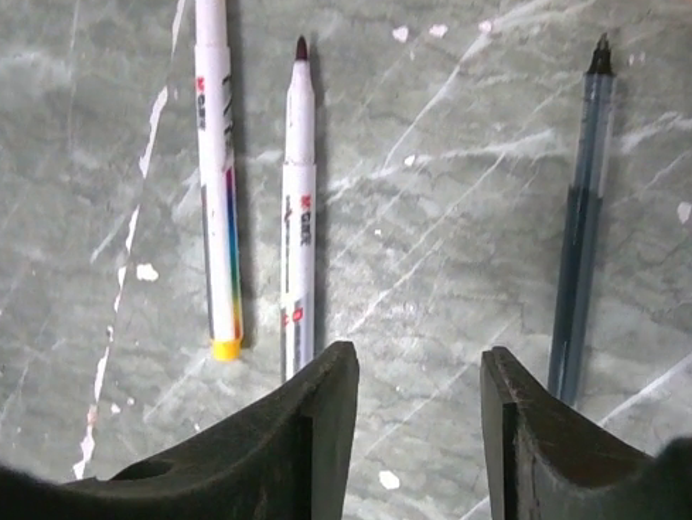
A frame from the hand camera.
### Estimate how far from the lens the spot at pixel column 442, row 64 is. I need it in centimeters.
17.3cm

### Estimate how far from the lens the spot at pixel column 600, row 78 is. I need it in centimeters.
15.0cm

### Estimate how far from the lens the spot at pixel column 237, row 50 is. I need it in centimeters.
19.6cm

